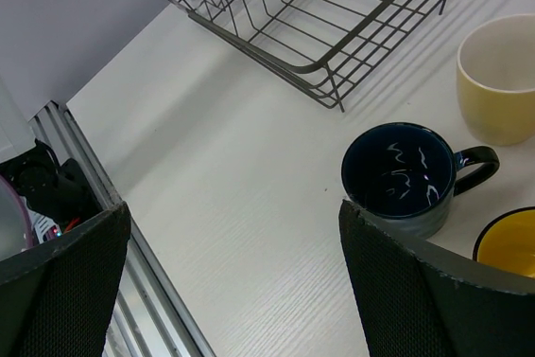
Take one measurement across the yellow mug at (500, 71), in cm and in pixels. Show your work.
Real size ~ 11.2 cm
Edges: (500, 19), (500, 145)
Size in pixels = 145 - 19 = 126 px
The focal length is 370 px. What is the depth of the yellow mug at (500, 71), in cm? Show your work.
Distance from the camera = focal length * real size / size in pixels = 370 * 11.2 / 126 = 32.9 cm
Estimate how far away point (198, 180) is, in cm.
49.9
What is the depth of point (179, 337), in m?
0.408
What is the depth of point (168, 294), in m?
0.439
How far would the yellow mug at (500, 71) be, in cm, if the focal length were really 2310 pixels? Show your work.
Distance from the camera = focal length * real size / size in pixels = 2310 * 11.2 / 126 = 205.3 cm
